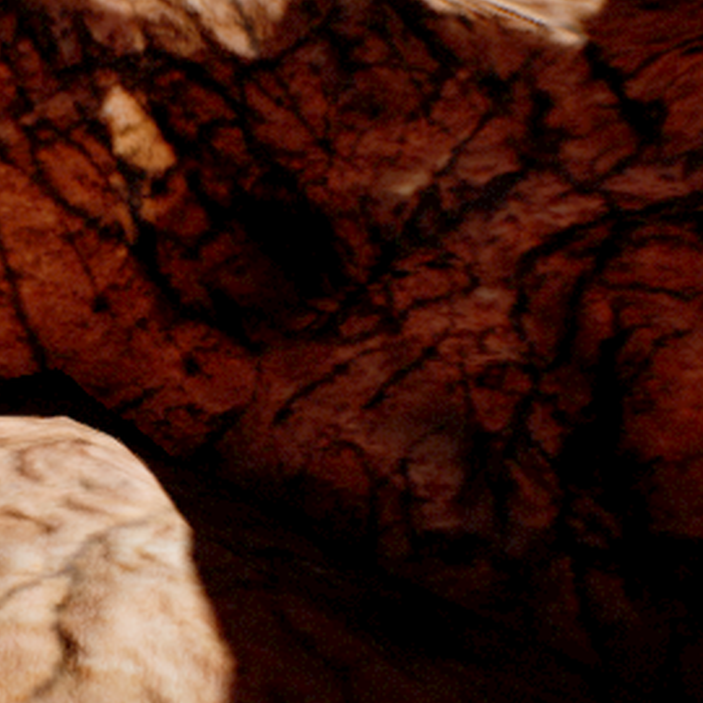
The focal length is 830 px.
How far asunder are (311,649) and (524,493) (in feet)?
11.6

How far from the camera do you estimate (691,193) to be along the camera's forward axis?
29.5ft

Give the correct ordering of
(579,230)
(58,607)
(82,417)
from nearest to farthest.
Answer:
(58,607), (82,417), (579,230)

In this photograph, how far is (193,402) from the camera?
857 centimetres

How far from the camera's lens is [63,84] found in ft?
27.1

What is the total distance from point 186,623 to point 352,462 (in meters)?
3.38

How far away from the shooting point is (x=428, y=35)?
951 centimetres

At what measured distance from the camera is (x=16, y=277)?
8274 mm

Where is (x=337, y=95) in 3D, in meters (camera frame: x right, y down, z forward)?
(-0.25, -2.67, 9.29)

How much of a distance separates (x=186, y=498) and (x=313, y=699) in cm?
242

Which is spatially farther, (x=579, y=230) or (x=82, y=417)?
(x=579, y=230)

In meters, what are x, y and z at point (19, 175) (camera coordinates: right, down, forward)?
(-3.36, -1.77, 8.07)

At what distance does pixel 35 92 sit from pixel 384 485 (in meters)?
5.24

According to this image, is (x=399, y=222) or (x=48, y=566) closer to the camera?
(x=48, y=566)

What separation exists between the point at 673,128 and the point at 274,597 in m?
6.37

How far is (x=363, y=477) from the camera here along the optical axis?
809 cm

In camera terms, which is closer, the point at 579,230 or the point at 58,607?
the point at 58,607

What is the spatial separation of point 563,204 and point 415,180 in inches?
56.4

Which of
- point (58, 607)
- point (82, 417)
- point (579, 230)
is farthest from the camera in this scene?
point (579, 230)

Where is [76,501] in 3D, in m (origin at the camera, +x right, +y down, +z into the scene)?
(-2.06, 1.12, 5.90)

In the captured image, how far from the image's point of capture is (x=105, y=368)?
8.68 m

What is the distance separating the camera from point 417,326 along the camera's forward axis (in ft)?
28.2

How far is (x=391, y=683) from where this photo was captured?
491 cm
